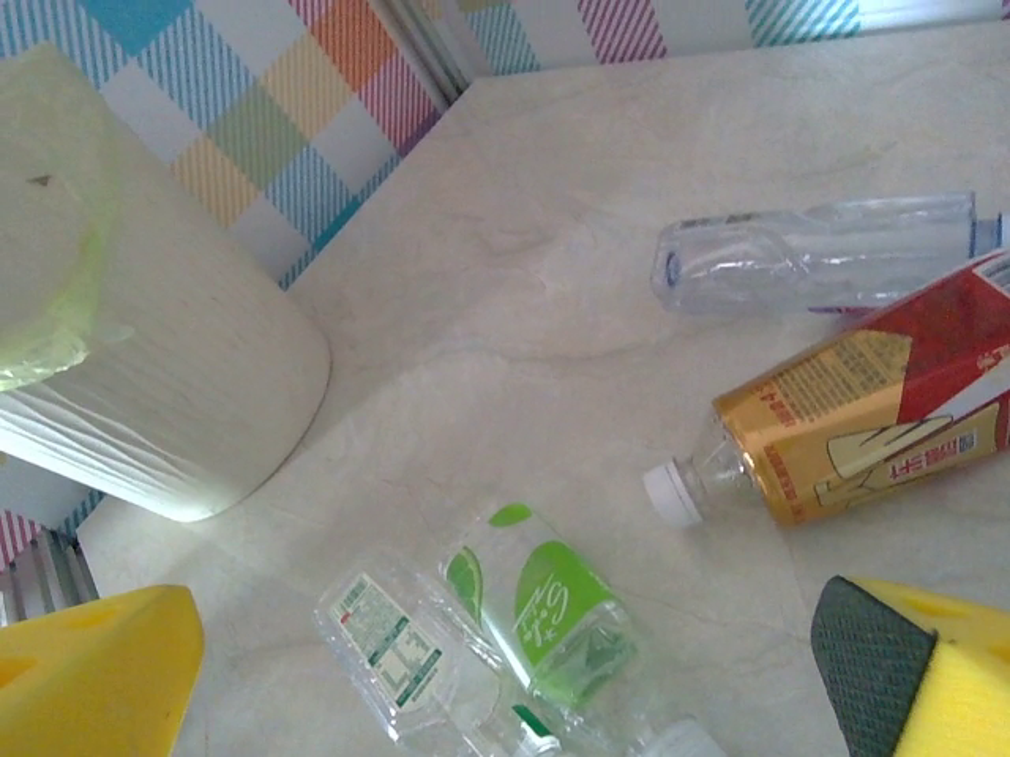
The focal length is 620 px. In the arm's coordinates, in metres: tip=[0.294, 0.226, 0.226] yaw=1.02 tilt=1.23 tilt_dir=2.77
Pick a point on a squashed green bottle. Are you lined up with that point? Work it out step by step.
Squashed green bottle: pixel (545, 607)
Going straight down, the gripper lands: below the picture
Offset right in the picture ~ -0.062 m
Offset up in the picture ~ 0.068 m
Picture right, in the arm's axes = (cos(yaw), sin(yaw)) = (cos(1.02), sin(1.02)) = (0.523, 0.852)
Picture up, in the arm's axes = (-sin(yaw), cos(yaw)) = (-0.852, 0.523)
Move = offset right * picture right + offset up * picture up = -0.062 * (0.523, 0.852) + 0.068 * (-0.852, 0.523) = (-0.090, -0.017) m
Target = tip + move = (0.294, 0.226) + (-0.090, -0.017) = (0.204, 0.209) m
Length of the move = sqrt((-0.090)**2 + (-0.017)**2) = 0.092 m
Lined up (within 0.02 m)? 0.092 >= 0.02, so no
